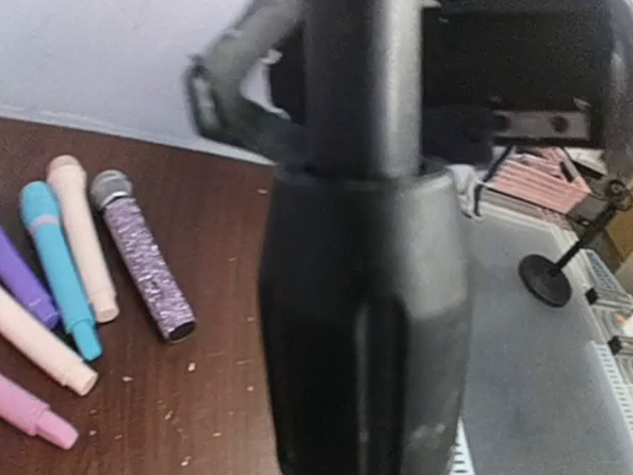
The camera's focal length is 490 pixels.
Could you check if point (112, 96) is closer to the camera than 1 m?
yes
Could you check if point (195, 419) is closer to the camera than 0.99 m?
yes
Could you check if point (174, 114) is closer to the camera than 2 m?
yes
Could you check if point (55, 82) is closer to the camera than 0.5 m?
no
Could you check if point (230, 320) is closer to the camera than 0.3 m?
no
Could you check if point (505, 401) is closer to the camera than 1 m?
yes
